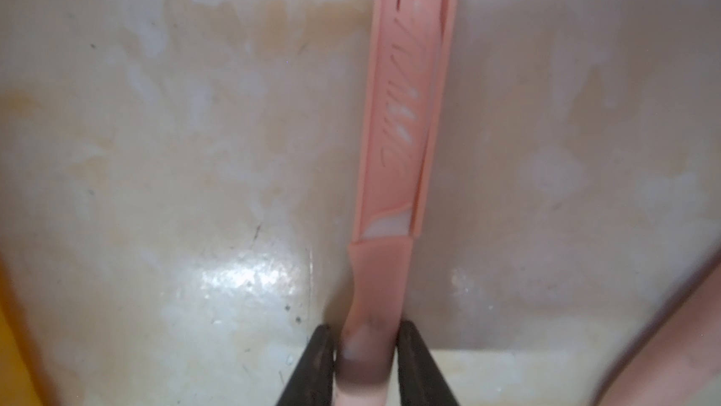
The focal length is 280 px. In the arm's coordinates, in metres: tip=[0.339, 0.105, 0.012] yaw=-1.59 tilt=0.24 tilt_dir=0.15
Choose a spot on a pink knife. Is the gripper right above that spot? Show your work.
Pink knife: pixel (400, 113)
Going straight down, the gripper lands at: (361, 348)
Error right in the picture ≈ 0.010 m
Error up in the picture ≈ 0.071 m
Picture right, in the arm's axes = (cos(yaw), sin(yaw)) = (cos(-1.59), sin(-1.59)) = (-0.019, -1.000)
Picture up, in the arm's axes = (-sin(yaw), cos(yaw)) = (1.000, -0.019)
Move = error right × picture right + error up × picture up = 0.010 × (-0.019, -1.000) + 0.071 × (1.000, -0.019) = (0.071, -0.011) m
New position = tip + move = (0.339, 0.105) + (0.071, -0.011) = (0.410, 0.094) m
Distance to move = √(0.071² + (-0.011)²) = 0.072 m
Lined up (within 0.02 m)? 0.072 ≥ 0.02, so no
